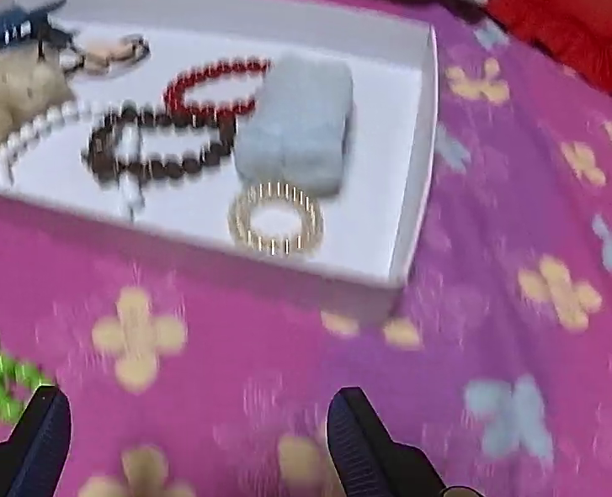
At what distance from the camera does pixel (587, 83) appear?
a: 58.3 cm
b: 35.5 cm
b: 35.5 cm
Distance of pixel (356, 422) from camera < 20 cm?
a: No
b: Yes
b: Yes
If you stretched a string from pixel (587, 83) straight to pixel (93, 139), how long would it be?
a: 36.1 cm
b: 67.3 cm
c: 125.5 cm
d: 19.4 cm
a: 36.1 cm
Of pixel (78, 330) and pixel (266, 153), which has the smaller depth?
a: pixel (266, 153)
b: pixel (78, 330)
b: pixel (78, 330)
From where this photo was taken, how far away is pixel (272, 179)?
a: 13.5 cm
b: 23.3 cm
b: 23.3 cm
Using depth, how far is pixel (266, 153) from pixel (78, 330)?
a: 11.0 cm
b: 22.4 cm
a: 11.0 cm
